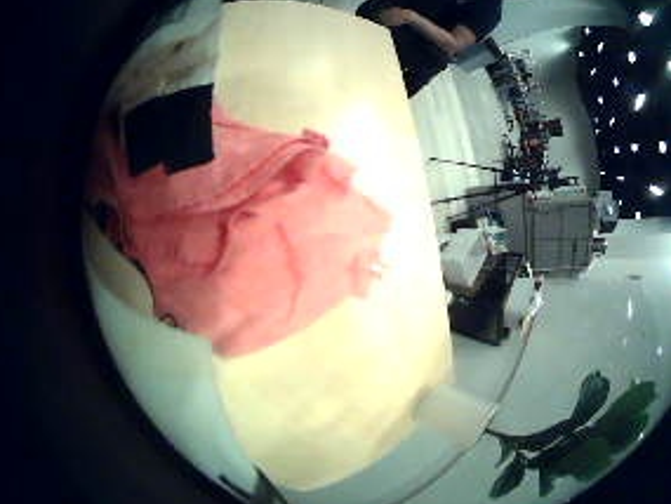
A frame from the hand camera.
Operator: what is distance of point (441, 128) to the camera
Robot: It's roughly 130 cm from the lens.
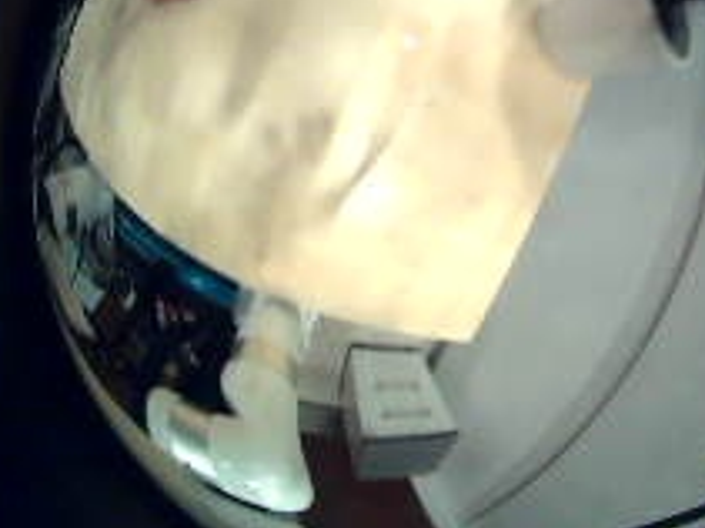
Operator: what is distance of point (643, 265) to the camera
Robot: It's roughly 39 cm from the lens.
